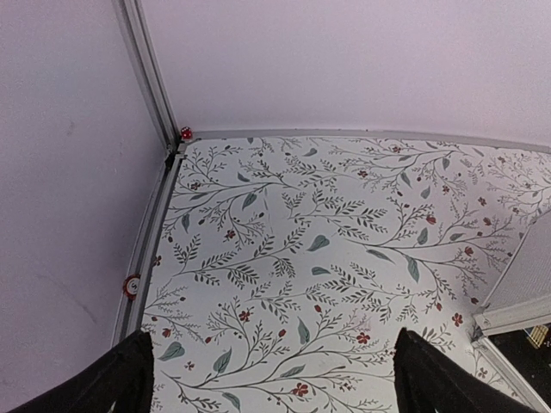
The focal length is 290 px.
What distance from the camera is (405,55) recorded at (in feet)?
1.306

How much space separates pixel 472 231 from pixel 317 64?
35.3 centimetres

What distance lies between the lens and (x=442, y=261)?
344 mm

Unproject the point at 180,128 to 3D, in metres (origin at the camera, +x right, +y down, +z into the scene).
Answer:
(-0.180, -0.144, 0.540)

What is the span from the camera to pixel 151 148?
0.487 metres

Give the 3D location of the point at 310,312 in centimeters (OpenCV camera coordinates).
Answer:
(4.3, 12.6, 31.9)

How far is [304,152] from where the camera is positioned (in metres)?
0.474

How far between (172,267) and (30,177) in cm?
20.8

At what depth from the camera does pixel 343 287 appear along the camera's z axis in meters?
0.336

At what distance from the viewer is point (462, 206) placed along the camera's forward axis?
1.291 ft

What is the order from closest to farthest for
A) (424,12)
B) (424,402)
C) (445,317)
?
1. (424,402)
2. (445,317)
3. (424,12)

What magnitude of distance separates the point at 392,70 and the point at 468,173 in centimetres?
22.3

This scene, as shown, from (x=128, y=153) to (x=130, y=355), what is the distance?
1.306 feet

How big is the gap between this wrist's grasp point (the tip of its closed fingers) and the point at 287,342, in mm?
232

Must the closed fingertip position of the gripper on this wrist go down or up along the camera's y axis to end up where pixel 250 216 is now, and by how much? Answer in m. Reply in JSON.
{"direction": "up", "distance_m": 0.033}

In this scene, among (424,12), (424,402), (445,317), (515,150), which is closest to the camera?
(424,402)

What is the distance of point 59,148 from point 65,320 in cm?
19.2

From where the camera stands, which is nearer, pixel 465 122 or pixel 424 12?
pixel 424 12

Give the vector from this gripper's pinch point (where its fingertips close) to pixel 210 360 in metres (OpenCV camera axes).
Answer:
(-0.070, 0.124, 0.195)

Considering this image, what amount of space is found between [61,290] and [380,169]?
1.555ft

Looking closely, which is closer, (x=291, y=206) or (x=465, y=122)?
(x=291, y=206)

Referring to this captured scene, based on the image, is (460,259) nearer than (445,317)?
No

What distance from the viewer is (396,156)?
46.2 centimetres

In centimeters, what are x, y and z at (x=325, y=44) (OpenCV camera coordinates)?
(7.9, -24.2, 39.9)

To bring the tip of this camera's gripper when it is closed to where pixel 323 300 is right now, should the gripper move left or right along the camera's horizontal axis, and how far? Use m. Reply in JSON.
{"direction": "right", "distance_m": 0.059}

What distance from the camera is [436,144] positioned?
1.570 feet

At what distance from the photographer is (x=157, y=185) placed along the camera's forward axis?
1.624 feet
